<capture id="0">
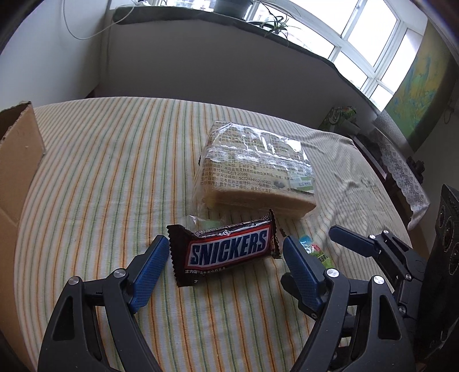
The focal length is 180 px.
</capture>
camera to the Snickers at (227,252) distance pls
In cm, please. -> 10.2 cm
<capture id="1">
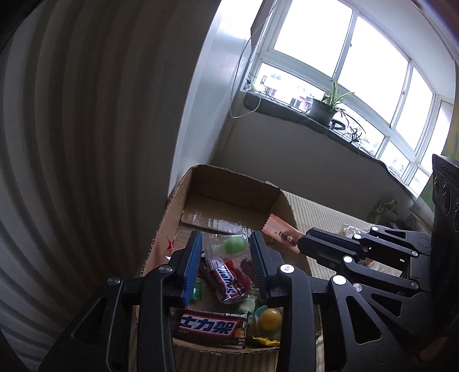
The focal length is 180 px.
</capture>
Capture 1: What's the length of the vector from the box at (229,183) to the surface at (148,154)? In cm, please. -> 16.1 cm
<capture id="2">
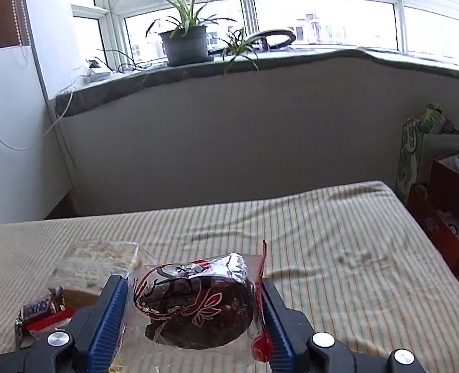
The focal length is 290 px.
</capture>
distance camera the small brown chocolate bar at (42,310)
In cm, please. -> 23.1 cm
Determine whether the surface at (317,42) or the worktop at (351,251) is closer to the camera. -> the worktop at (351,251)
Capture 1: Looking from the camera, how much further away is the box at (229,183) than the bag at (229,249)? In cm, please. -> 19.2 cm
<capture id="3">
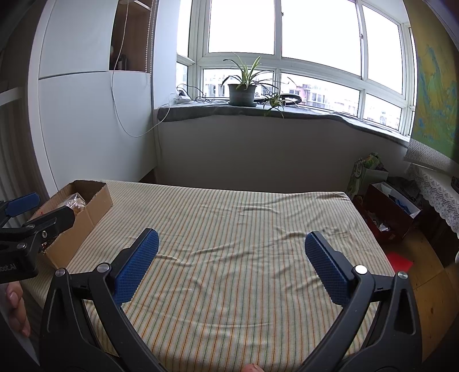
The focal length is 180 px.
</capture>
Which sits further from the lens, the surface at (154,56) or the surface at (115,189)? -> the surface at (154,56)
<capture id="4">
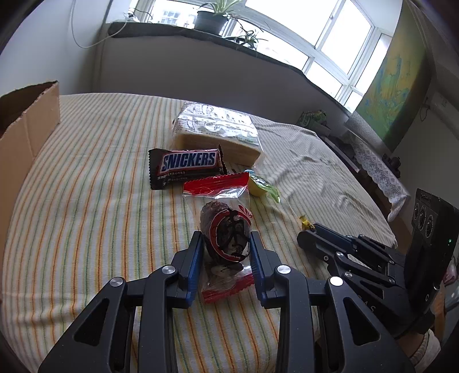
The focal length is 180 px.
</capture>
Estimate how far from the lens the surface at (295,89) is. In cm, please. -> 76.2 cm
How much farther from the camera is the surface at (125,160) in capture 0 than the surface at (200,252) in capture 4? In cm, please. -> 4.3 cm
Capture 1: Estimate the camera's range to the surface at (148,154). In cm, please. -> 17.7 cm
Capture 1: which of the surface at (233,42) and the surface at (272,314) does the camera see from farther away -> the surface at (233,42)
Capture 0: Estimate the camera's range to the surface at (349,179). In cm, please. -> 26.7 cm
